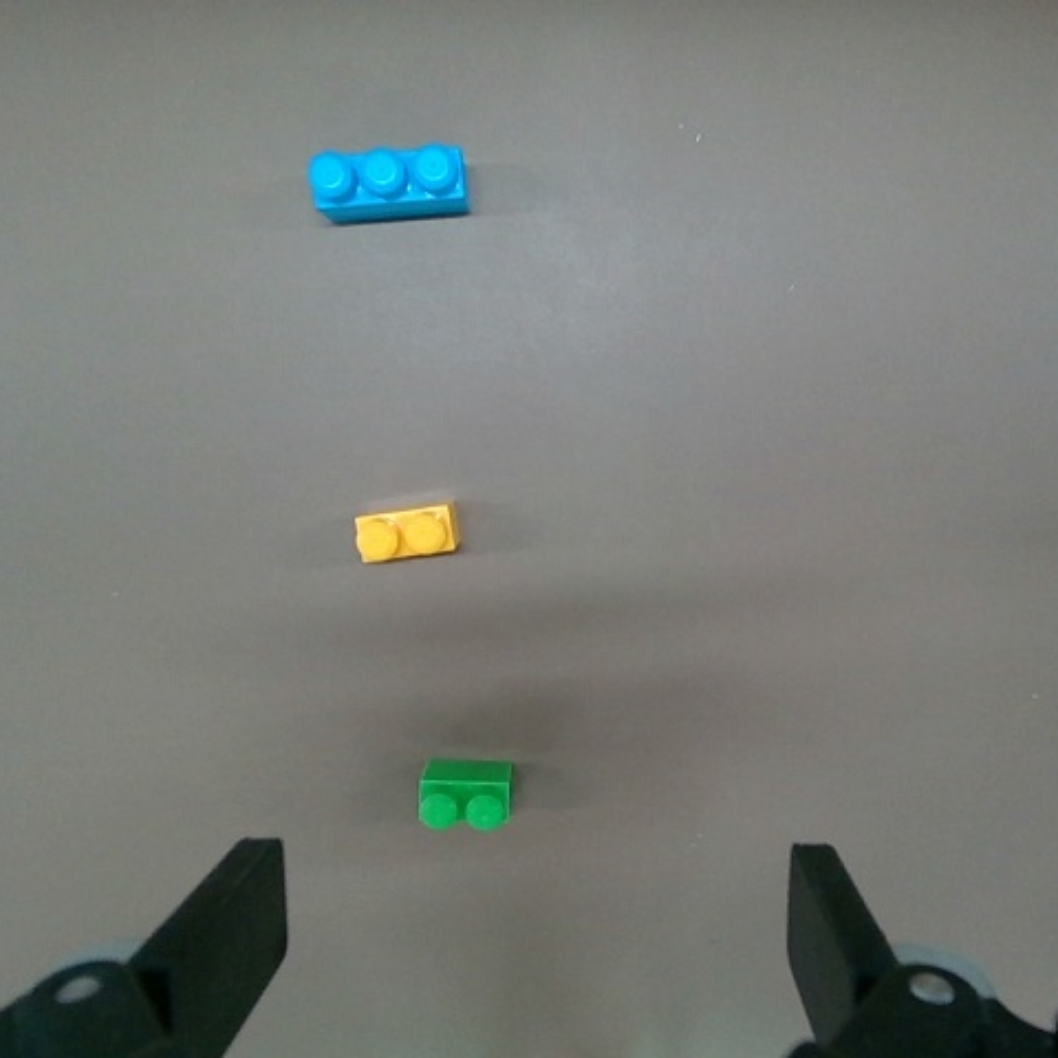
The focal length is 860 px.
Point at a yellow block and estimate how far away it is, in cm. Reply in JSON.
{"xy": [424, 530], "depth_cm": 56.1}
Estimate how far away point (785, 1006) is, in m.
0.682
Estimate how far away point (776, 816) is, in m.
0.655
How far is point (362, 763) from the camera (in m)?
0.631
